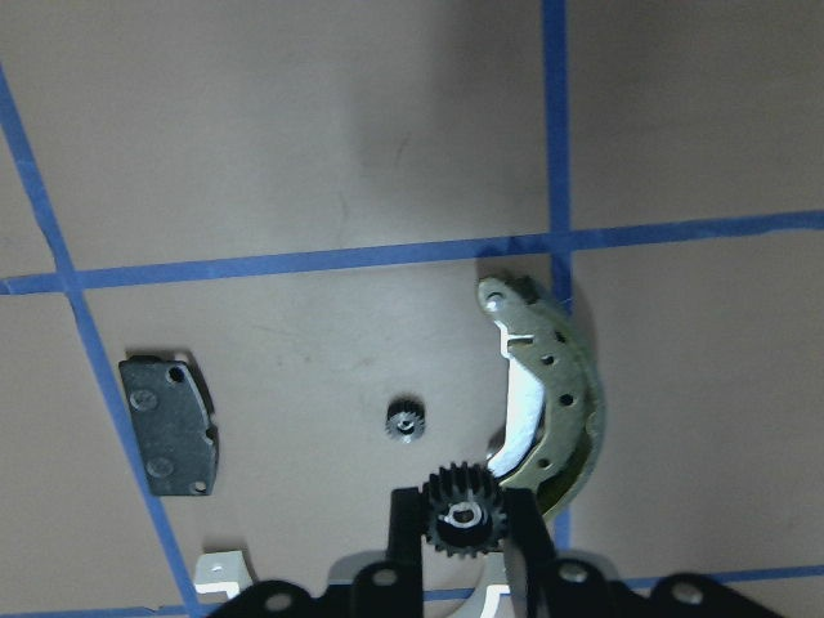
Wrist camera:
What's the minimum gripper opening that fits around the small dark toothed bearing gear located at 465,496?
1.9 cm.
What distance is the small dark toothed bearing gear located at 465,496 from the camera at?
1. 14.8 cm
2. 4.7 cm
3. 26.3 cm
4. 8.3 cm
1
